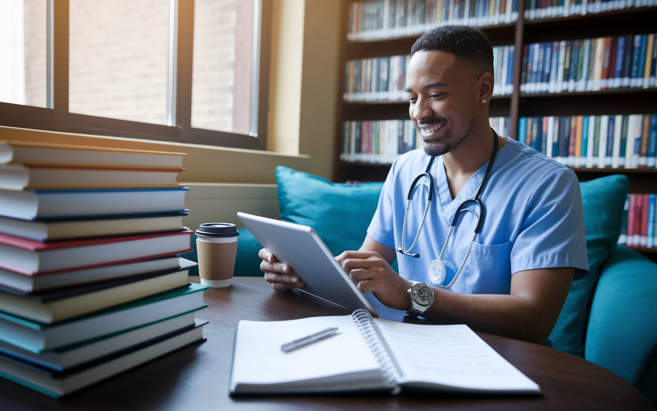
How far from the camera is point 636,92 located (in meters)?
2.20

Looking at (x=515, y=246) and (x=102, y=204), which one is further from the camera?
(x=515, y=246)

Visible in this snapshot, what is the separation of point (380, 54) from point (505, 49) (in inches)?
35.0

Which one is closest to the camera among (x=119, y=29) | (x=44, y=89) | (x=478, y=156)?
(x=478, y=156)

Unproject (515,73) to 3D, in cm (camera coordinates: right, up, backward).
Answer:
(104, 73, -226)

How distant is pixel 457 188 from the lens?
1.27m

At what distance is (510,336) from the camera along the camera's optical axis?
0.87 metres

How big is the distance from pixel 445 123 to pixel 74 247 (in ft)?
3.43

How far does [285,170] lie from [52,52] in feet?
3.32

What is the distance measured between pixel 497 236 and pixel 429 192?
25cm

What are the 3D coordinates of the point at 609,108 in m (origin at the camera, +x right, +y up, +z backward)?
(1.59, 0.55, -2.31)

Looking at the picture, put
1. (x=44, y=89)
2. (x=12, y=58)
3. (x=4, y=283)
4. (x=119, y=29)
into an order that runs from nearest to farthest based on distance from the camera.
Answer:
(x=4, y=283)
(x=44, y=89)
(x=12, y=58)
(x=119, y=29)

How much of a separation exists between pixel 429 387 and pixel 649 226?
2.18 m

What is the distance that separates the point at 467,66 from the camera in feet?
4.00

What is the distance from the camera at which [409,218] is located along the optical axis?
1336 millimetres

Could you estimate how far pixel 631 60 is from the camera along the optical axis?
2.04 m

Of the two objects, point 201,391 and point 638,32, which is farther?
point 638,32

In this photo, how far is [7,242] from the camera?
0.44 m

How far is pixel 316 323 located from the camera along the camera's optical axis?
0.66 meters

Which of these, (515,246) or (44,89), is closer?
(515,246)

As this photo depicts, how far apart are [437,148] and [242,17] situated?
2017mm

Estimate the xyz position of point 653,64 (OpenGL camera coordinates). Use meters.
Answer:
(1.59, 0.69, -1.99)

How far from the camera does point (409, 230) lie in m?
1.33
